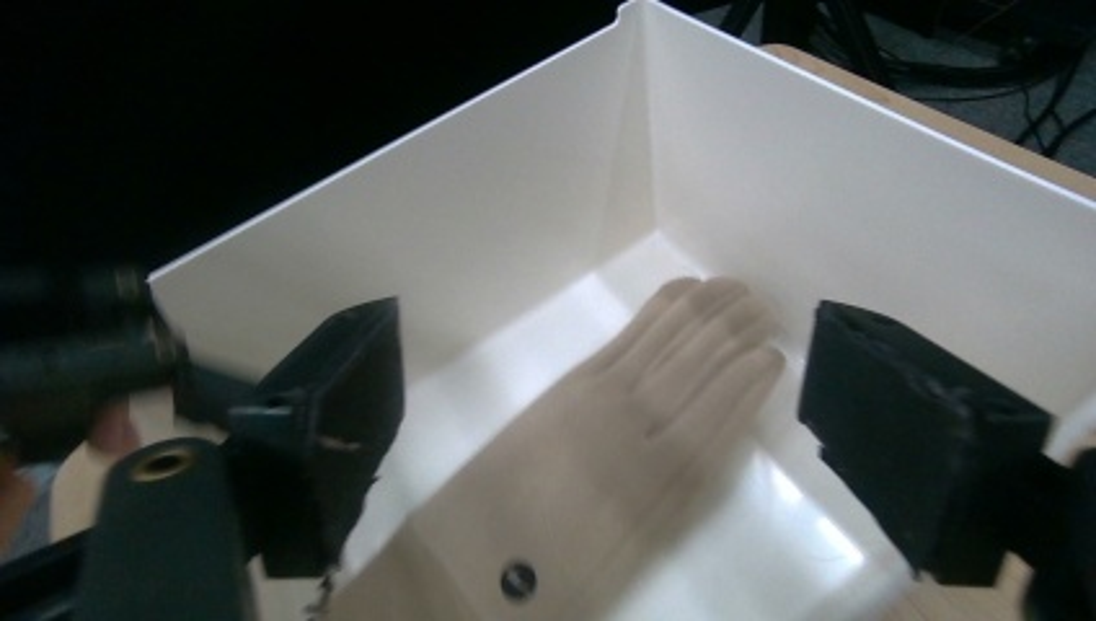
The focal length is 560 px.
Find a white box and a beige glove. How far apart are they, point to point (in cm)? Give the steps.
White box: pixel (663, 159), depth ≈ 30.0 cm
Beige glove: pixel (523, 542), depth ≈ 22.8 cm
Offset across the image ≈ 18.9 cm
Depth offset = 30.0 - 22.8 = 7.2 cm
Straight-line distance = sqrt(offset across the image^2 + depth offset^2) = sqrt(18.9^2 + 7.2^2) = 20.2 cm
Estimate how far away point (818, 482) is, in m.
0.234
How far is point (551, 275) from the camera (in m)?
0.326
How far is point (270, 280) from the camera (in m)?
0.237
